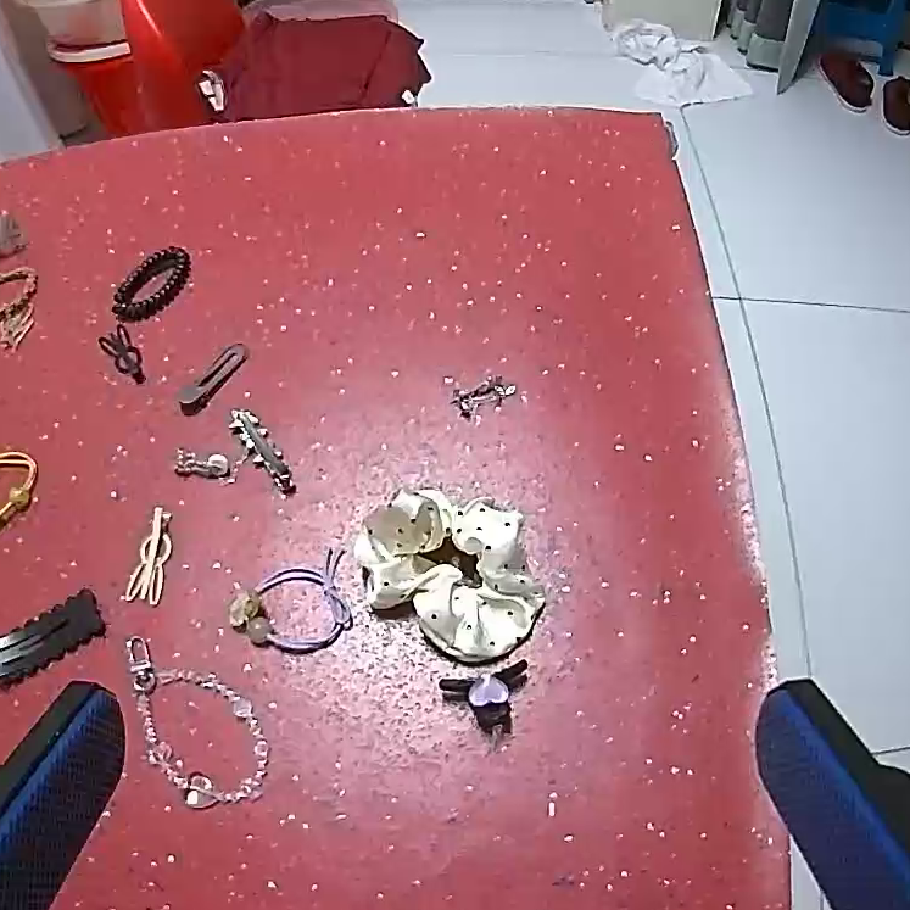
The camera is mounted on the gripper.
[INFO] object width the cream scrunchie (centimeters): 6.9
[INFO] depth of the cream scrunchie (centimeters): 36.3
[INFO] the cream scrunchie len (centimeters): 9.7
